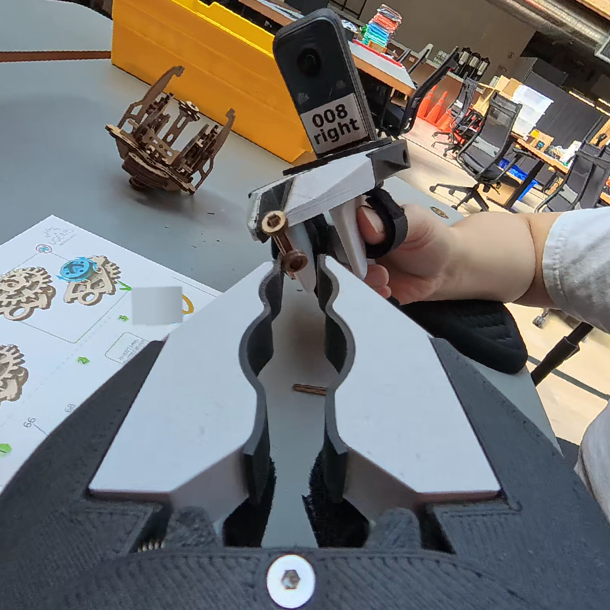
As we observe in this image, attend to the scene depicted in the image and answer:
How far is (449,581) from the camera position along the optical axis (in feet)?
0.166

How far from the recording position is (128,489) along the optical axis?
0.214ft

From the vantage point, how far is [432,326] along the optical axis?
35.3cm

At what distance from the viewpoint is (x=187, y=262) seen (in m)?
0.282

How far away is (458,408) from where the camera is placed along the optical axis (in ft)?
0.255

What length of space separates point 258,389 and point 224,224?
0.279m

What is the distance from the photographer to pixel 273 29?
65.35 inches

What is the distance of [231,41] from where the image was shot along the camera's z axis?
1.511 feet

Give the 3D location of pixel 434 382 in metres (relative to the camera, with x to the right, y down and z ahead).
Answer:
(0.027, 0.016, 0.084)

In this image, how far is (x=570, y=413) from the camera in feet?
6.255

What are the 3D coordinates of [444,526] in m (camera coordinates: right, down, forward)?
(0.021, 0.032, 0.060)

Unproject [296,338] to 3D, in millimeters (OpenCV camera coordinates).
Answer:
(-5, 22, 271)

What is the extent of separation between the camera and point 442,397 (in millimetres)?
80
